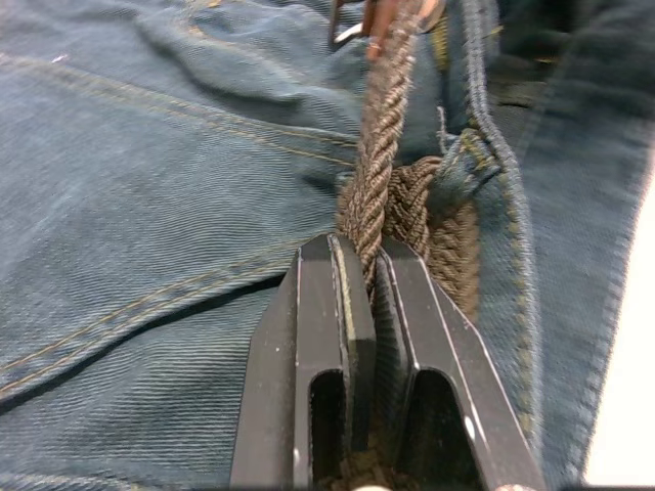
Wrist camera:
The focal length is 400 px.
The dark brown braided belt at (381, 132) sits 8 cm from the camera.
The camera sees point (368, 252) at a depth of 8 cm.
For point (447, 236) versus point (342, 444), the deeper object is point (447, 236).
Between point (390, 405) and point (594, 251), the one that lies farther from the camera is point (594, 251).
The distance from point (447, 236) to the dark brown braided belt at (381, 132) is 3 cm.
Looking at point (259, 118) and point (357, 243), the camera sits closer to point (357, 243).
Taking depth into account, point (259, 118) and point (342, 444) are 13 cm apart.
